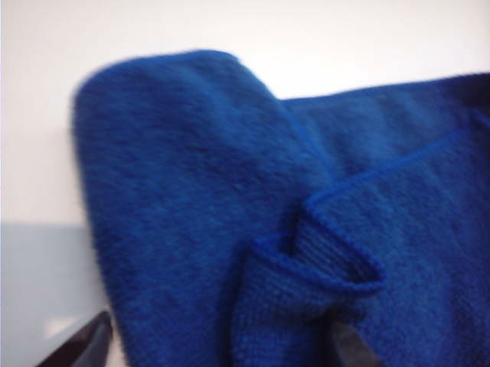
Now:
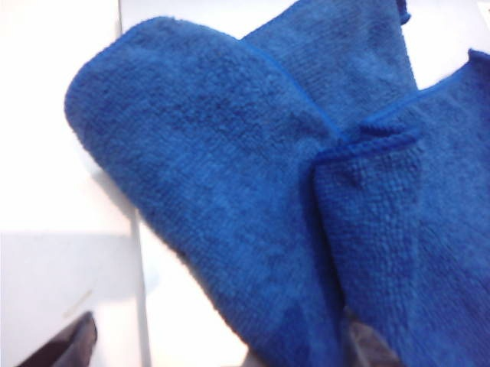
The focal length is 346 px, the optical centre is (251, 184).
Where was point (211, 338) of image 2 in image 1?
out of view
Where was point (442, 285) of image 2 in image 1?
out of view
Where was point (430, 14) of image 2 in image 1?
out of view
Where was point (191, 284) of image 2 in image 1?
out of view
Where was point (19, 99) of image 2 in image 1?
out of view
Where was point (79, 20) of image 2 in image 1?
out of view
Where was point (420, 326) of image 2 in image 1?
out of view
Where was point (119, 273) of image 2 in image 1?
out of view
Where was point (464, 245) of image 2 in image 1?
out of view
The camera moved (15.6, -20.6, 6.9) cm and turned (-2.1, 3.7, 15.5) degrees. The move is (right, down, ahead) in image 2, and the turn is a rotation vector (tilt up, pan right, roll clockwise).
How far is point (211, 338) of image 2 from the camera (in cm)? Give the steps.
Match in image 1: out of view, so can't triangulate
Depth by eye ≈ 13.2 cm
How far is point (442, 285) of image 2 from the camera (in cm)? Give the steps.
Match in image 1: out of view, so can't triangulate
Depth by eye ≈ 13.1 cm
